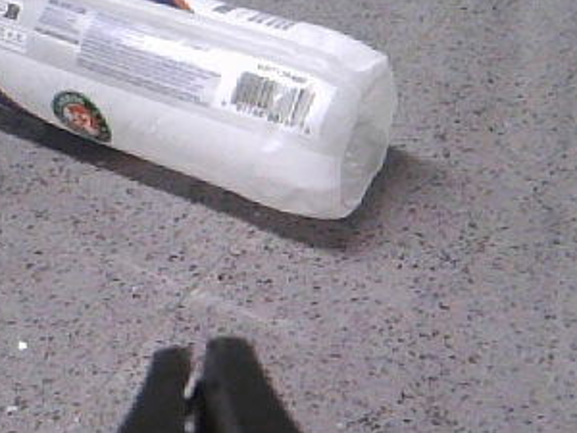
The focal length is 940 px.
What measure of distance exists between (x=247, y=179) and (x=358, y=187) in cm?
4.5

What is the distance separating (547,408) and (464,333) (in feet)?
0.125

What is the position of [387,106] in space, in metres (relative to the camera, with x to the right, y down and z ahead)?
(0.039, -0.044, 0.381)

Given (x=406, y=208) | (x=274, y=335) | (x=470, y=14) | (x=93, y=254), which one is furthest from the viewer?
(x=470, y=14)

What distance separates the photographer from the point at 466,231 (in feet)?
1.278

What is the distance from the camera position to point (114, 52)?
37.7cm

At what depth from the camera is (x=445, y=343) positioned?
34.5cm

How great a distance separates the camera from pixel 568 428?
320 millimetres

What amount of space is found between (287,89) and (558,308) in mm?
127

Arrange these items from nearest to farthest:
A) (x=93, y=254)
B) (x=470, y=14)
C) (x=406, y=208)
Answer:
(x=93, y=254)
(x=406, y=208)
(x=470, y=14)

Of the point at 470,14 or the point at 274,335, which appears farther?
the point at 470,14

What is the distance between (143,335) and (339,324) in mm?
71

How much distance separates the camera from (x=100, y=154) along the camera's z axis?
422 millimetres

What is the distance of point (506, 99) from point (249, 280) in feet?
0.566

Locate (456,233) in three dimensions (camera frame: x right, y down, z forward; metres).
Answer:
(0.067, 0.007, 0.389)

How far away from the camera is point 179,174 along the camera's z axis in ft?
1.360

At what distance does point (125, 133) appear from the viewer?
0.388 metres

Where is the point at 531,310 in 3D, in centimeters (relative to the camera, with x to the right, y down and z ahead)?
(8.8, 3.4, 35.9)

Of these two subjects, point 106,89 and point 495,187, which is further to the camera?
point 495,187

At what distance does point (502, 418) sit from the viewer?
32.2cm

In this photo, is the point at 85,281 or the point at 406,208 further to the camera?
the point at 406,208

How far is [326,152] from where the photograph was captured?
1.159ft

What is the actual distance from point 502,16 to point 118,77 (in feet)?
0.785
